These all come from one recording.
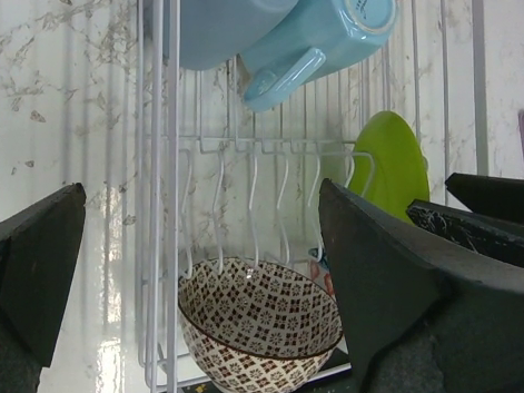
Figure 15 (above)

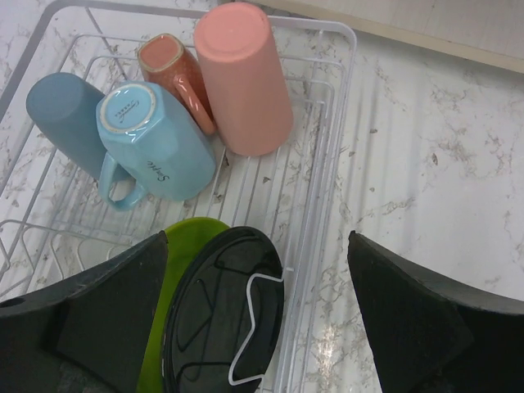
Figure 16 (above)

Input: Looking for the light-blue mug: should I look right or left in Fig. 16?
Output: Left
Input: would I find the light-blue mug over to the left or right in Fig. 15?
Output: Right
